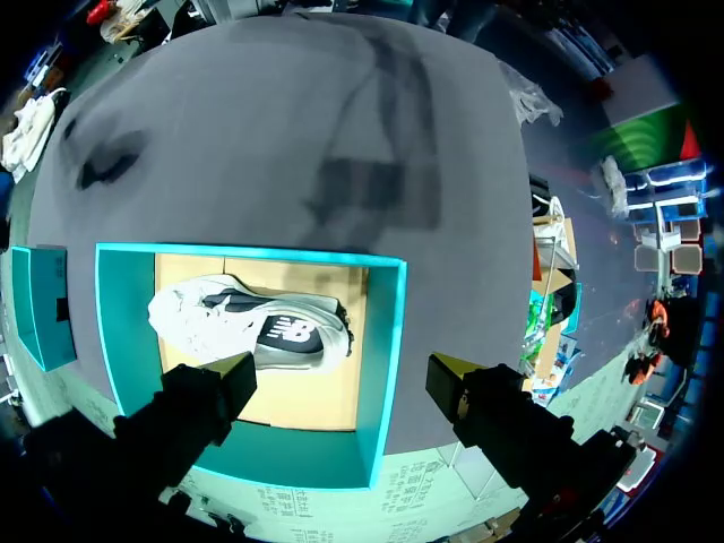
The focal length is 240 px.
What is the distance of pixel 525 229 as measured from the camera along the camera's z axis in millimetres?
380

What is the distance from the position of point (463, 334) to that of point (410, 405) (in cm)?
15.5

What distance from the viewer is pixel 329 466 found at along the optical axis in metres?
0.254

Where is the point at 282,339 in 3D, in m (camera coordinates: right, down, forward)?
(-0.090, 0.088, 0.288)

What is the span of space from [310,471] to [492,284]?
41.8 centimetres

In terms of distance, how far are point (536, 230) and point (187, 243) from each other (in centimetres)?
115.7

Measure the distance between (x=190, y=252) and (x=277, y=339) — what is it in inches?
6.17

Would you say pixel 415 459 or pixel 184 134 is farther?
pixel 415 459

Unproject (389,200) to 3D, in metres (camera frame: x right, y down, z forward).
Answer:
(0.056, -0.105, 0.346)

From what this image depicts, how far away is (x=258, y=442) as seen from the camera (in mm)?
281

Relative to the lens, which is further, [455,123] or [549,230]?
[549,230]

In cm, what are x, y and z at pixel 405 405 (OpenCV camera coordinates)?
(9.2, 23.4, 36.2)

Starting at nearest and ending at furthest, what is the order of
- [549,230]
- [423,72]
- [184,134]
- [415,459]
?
[184,134] < [423,72] < [549,230] < [415,459]

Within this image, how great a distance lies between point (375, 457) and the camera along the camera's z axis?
218 millimetres

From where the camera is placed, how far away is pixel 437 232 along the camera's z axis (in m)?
0.356

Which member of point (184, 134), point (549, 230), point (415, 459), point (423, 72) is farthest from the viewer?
point (415, 459)

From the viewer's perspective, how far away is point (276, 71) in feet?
1.028

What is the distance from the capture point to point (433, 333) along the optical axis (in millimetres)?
362

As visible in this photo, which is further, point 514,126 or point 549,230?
point 549,230

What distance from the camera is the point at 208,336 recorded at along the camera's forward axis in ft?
0.750

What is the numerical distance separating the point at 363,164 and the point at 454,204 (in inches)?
6.29

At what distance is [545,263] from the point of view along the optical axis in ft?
2.491

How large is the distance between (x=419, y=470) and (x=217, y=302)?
1.866m
